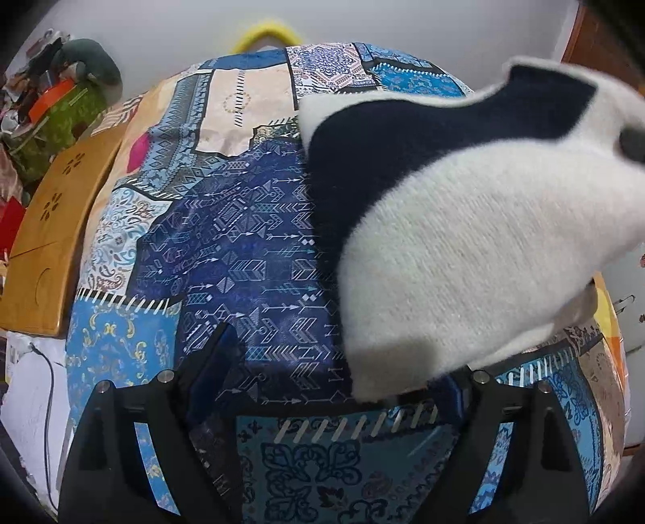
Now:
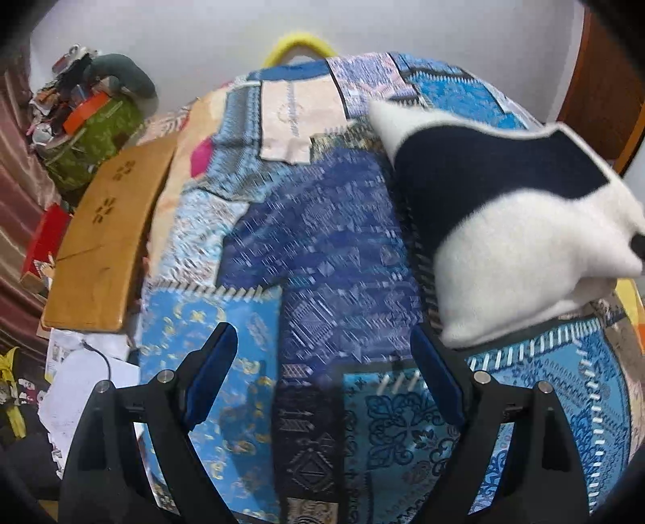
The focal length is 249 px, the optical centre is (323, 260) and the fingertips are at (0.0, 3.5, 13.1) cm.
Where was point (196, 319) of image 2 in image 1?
[108, 332]
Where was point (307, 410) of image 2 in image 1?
[201, 448]
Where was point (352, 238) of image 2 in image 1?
[261, 247]
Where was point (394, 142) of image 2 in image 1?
[310, 130]
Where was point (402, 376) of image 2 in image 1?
[306, 423]
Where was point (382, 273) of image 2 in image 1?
[291, 293]
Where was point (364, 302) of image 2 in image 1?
[264, 329]
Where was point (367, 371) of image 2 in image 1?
[264, 413]
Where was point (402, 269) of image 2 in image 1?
[317, 288]
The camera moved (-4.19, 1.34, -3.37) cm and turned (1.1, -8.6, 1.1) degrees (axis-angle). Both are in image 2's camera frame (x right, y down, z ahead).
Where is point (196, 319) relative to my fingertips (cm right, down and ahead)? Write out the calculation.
In image 1: (108, 332)
Lens distortion: too large to triangulate
Estimated depth ≈ 20.7 cm
Right of the camera ≈ -12.0 cm
Down from the camera ≈ 5.6 cm
From the fingertips = (right, down, depth) − fingertips = (-12.0, 5.6, 20.7) − (0.0, 3.5, 13.1) = (-12.0, 2.1, 7.6) cm
Between the fingers? no
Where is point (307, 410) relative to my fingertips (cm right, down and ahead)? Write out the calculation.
In image 1: (201, 448)
Lens distortion: too large to triangulate
Estimated depth ≈ 13.9 cm
Right of the camera ≈ -1.0 cm
Down from the camera ≈ 9.7 cm
From the fingertips = (right, down, depth) − fingertips = (-1.0, 9.7, 13.9) − (0.0, 3.5, 13.1) = (-1.0, 6.2, 0.8) cm
Between the fingers? no
